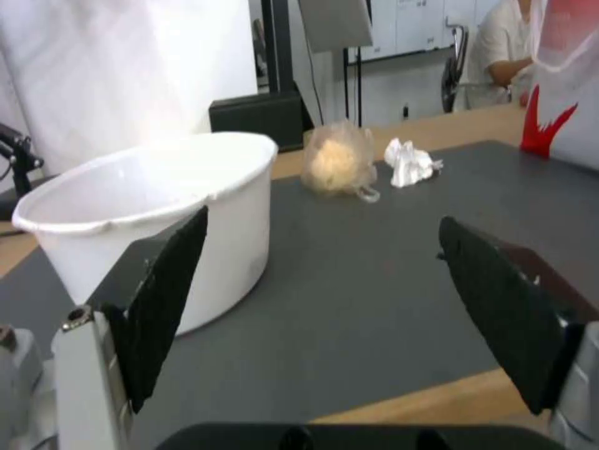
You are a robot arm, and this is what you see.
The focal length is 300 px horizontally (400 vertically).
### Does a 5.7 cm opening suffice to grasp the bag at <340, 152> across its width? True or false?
False

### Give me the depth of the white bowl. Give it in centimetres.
About 35.8 cm

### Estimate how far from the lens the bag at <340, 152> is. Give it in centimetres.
About 43.5 cm

